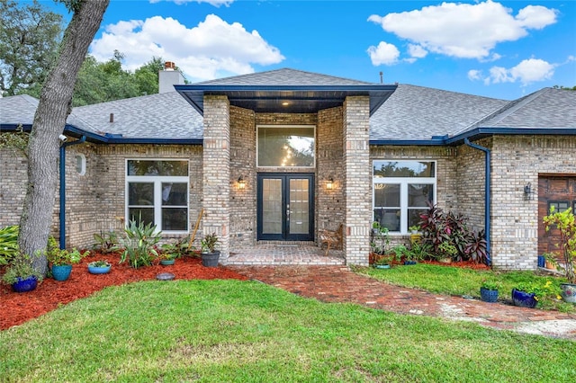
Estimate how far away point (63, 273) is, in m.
5.30
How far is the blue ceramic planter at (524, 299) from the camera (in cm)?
448.8
